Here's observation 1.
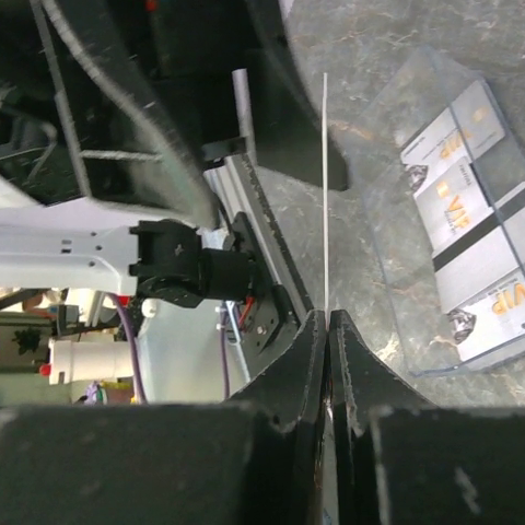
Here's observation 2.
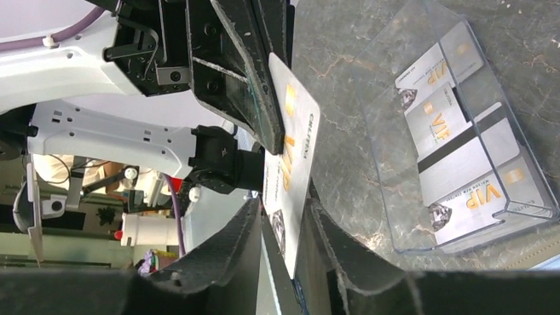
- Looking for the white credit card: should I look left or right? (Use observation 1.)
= right
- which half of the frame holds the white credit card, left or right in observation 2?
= right
